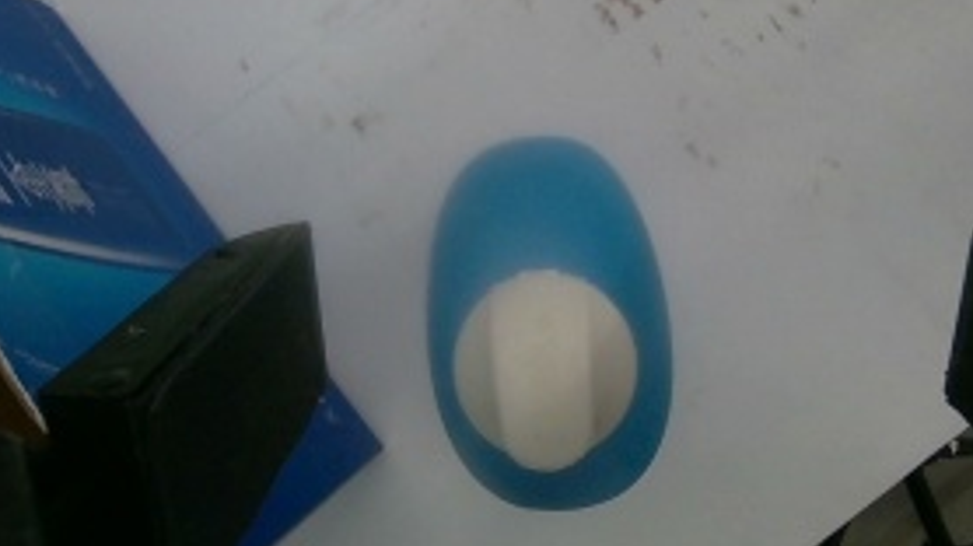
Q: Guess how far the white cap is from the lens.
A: 12.7 cm
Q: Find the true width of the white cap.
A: 3.2 cm
